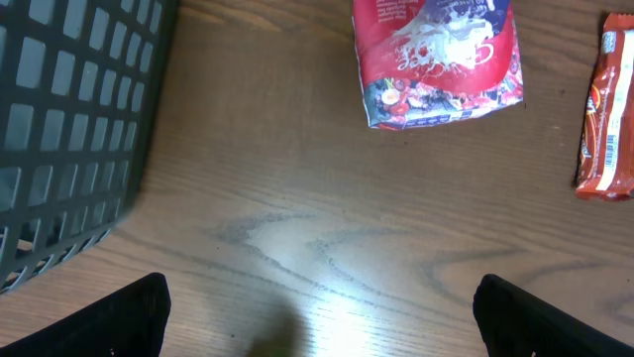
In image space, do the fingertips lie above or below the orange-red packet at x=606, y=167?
Below.
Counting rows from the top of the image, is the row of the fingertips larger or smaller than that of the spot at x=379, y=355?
Smaller.
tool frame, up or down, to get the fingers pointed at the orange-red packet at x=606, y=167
down
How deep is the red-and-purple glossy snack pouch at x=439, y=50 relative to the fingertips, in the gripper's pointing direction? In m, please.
0.212
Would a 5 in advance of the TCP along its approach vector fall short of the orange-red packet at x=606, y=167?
Yes.
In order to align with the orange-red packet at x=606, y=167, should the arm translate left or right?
right
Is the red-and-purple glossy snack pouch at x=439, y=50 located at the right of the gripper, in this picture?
Yes.
